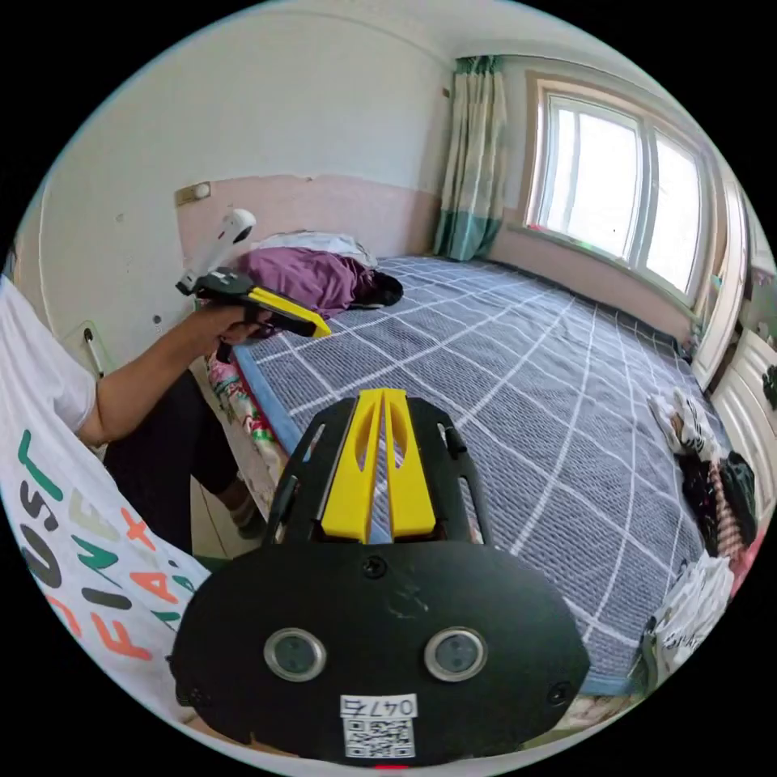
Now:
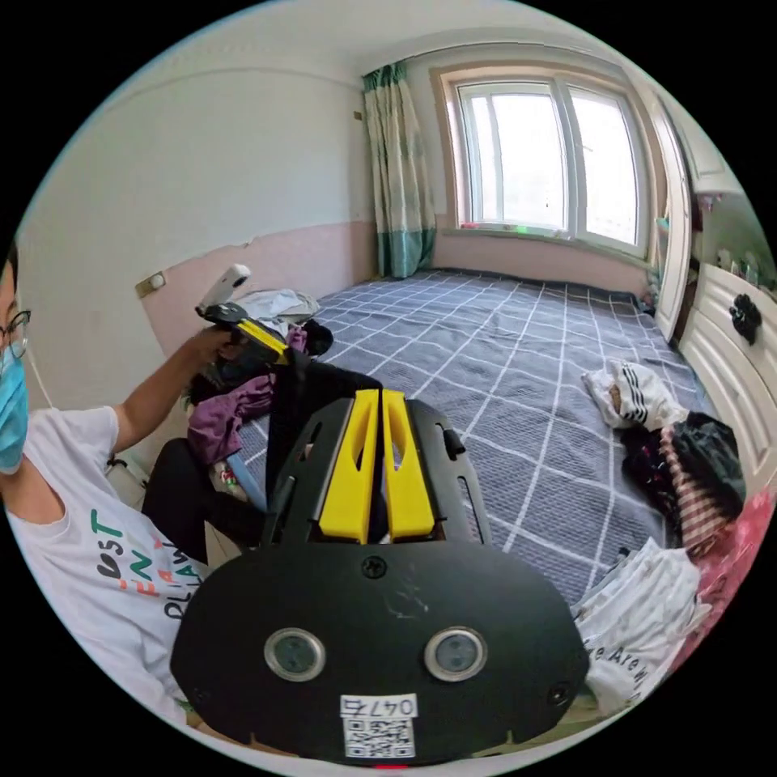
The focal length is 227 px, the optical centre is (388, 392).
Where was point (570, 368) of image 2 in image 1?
[637, 388]
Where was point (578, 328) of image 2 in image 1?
[633, 354]
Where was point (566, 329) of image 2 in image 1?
[624, 352]
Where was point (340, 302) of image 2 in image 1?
[395, 265]
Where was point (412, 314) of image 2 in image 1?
[481, 293]
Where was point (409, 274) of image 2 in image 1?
[465, 259]
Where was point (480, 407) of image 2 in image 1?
[575, 404]
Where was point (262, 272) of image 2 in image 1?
[319, 212]
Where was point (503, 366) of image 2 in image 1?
[583, 368]
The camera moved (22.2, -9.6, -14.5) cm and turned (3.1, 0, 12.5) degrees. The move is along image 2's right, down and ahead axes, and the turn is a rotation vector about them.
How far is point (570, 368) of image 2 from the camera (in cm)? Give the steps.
Match in image 1: (637, 388)
Lens distortion: too large to triangulate
Depth by eye ≈ 68.7 cm
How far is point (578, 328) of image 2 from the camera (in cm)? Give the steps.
Match in image 1: (633, 354)
Lens distortion: too large to triangulate
Depth by eye ≈ 93.5 cm
